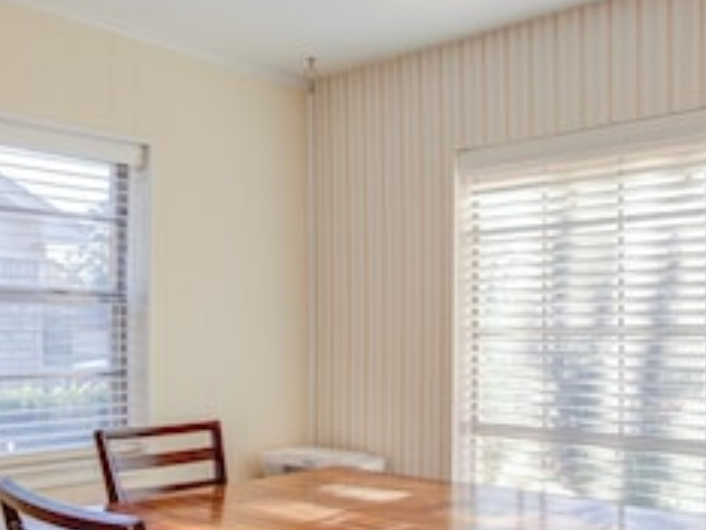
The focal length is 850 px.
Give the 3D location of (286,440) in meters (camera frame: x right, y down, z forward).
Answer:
(-0.31, 0.78, 3.67)

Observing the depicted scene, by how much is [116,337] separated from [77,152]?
687mm

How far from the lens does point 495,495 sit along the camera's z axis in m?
2.30

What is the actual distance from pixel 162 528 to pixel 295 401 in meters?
1.87

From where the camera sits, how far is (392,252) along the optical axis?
3.58 m

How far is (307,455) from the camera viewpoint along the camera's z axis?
3445mm

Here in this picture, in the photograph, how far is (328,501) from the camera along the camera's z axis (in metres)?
2.18

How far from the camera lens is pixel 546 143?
3.21 meters

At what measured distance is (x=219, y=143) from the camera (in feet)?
11.3

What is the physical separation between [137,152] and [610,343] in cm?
180

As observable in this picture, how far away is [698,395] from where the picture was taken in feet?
9.44

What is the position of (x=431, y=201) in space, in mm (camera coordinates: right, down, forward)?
(284, -237, 3479)

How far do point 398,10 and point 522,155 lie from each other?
0.69 metres

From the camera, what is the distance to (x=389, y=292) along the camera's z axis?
11.7ft

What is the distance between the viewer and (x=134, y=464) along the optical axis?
7.60ft

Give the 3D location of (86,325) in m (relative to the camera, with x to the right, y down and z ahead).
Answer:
(-0.97, 0.22, 2.95)

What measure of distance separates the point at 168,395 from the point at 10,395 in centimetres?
63

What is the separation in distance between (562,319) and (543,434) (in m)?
0.42
